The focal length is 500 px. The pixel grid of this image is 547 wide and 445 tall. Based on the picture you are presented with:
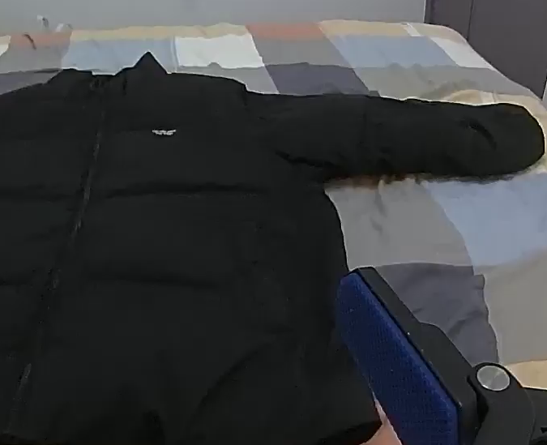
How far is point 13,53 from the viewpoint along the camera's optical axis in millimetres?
973

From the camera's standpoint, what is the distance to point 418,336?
96 millimetres

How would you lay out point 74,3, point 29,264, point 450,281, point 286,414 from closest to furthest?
point 286,414
point 29,264
point 450,281
point 74,3

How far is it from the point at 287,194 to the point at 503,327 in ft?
0.959

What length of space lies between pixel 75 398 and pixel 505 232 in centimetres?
51.3

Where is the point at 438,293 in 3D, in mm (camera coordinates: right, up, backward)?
(176, -78, -499)

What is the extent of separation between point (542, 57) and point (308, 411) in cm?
150.8

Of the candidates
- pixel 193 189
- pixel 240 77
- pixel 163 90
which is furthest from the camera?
pixel 240 77

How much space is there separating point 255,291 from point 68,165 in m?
0.322

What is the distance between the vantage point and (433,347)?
0.305ft

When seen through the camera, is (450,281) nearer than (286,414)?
No

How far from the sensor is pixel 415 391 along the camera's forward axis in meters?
0.090

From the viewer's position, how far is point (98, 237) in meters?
0.480

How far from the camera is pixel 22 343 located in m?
0.347

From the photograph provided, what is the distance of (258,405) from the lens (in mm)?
331

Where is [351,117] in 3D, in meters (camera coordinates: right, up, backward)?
(0.110, 0.138, -0.668)

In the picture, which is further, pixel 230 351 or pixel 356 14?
pixel 356 14

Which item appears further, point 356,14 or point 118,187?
point 356,14

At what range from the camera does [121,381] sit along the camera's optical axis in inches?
12.74

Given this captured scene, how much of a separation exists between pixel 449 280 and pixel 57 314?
0.389 metres

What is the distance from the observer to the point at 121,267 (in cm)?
44.4

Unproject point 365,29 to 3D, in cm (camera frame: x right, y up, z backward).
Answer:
(23.8, 44.1, -111.0)

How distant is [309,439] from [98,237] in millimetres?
290
